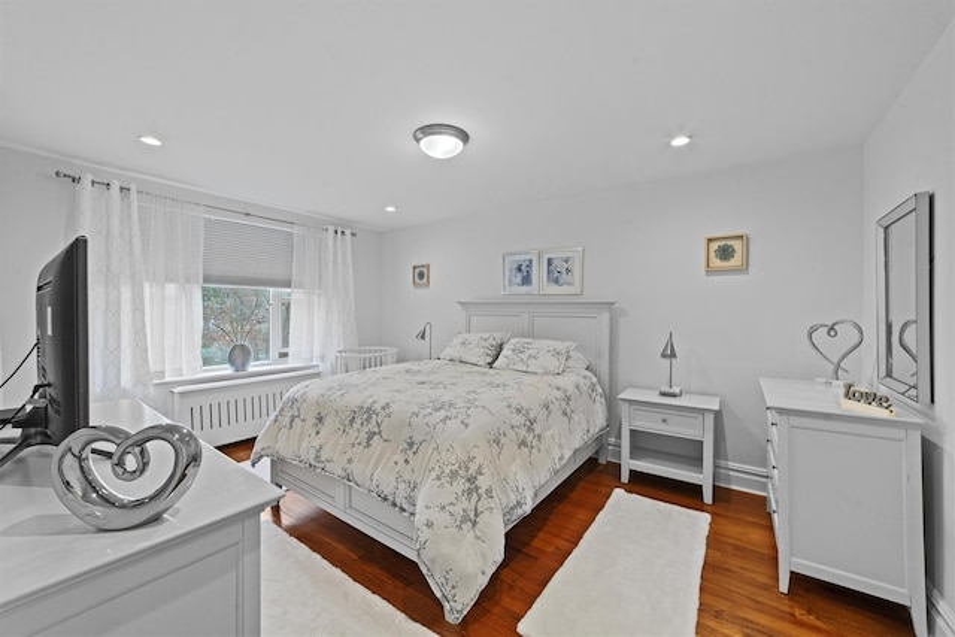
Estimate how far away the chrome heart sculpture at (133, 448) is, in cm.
75.0
